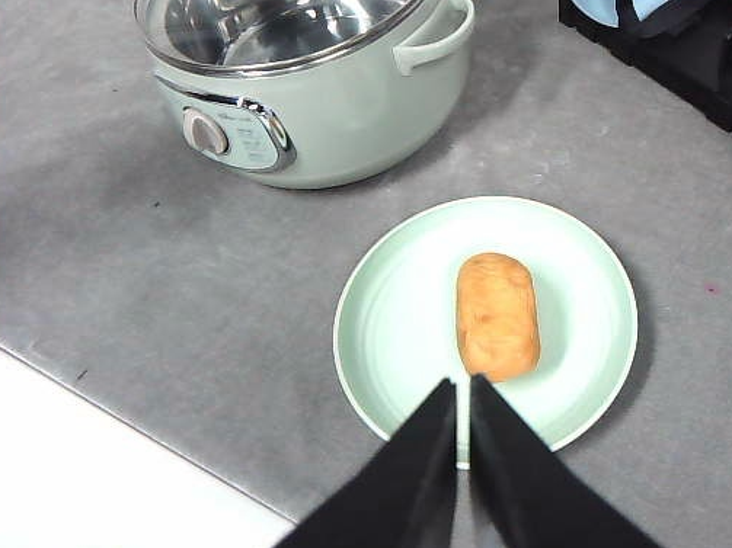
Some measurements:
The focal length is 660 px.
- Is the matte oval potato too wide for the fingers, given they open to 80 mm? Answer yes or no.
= No.
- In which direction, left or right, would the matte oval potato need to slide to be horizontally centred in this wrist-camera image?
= left
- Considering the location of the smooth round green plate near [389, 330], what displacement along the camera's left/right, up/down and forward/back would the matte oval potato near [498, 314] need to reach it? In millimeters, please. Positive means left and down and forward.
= +72, +17, +57
